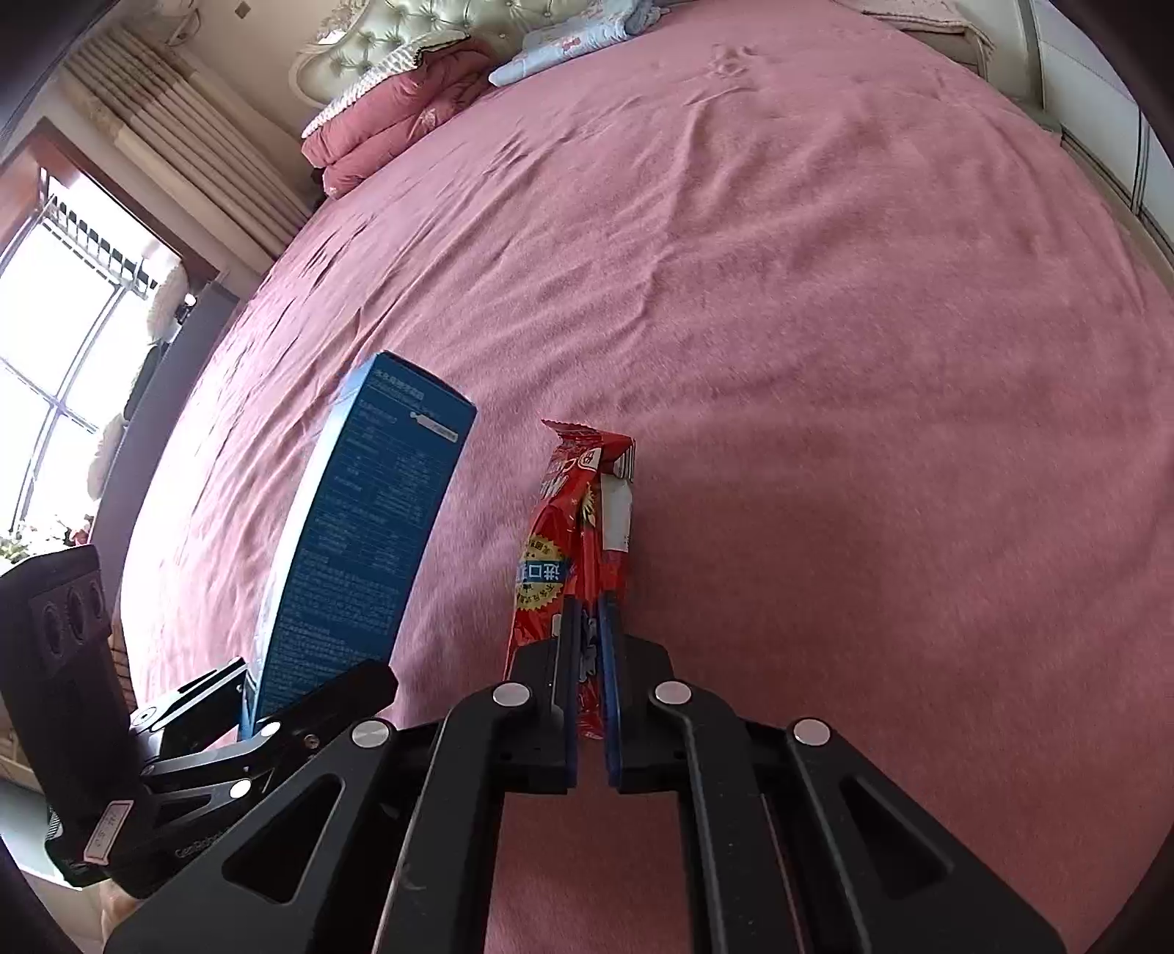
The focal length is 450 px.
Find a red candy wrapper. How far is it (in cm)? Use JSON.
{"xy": [577, 548], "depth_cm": 13.5}
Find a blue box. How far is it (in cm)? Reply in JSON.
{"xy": [389, 445], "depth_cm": 13.8}
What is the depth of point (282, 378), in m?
0.445
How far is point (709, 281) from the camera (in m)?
0.190
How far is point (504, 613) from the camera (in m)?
0.167
